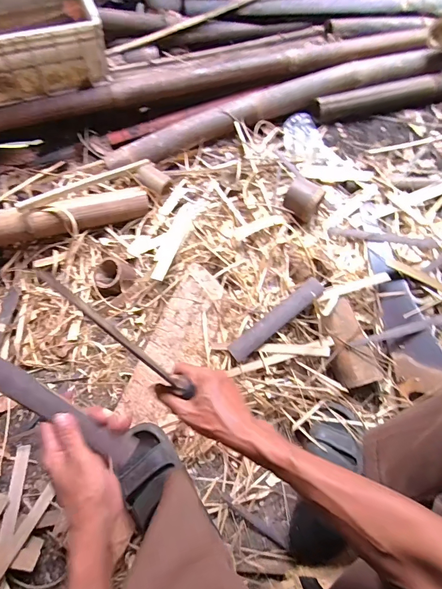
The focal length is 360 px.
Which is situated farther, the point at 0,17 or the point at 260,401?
the point at 0,17

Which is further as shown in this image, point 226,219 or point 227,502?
point 226,219

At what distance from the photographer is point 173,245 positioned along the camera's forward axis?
832 mm

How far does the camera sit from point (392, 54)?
1024 millimetres

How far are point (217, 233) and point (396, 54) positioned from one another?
30.36 inches

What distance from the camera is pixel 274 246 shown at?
780 mm

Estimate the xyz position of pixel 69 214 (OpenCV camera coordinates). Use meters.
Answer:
(-0.337, -0.178, 0.790)

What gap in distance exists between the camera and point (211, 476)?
66.1 cm

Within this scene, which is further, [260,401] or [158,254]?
[158,254]

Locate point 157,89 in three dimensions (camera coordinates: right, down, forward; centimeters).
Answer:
(-17.2, -55.5, 96.6)

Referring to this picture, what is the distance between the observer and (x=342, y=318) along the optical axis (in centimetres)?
70.8

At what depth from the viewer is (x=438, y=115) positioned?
3.409ft

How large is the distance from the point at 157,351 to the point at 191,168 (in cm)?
52.9

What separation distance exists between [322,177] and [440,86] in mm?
447

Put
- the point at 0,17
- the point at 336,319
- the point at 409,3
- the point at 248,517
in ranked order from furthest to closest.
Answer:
the point at 409,3, the point at 0,17, the point at 336,319, the point at 248,517

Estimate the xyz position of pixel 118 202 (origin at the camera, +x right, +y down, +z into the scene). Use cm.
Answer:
(-24.4, -21.8, 84.5)

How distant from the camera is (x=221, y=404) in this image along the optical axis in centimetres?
41.6

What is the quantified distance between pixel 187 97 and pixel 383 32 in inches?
22.56

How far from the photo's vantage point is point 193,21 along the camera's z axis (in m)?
1.054

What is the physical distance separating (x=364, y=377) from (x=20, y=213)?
0.790 metres

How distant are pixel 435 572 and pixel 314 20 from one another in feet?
4.450

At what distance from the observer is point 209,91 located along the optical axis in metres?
1.006

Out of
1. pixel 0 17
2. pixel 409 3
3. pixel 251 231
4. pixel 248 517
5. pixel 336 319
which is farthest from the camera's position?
pixel 409 3
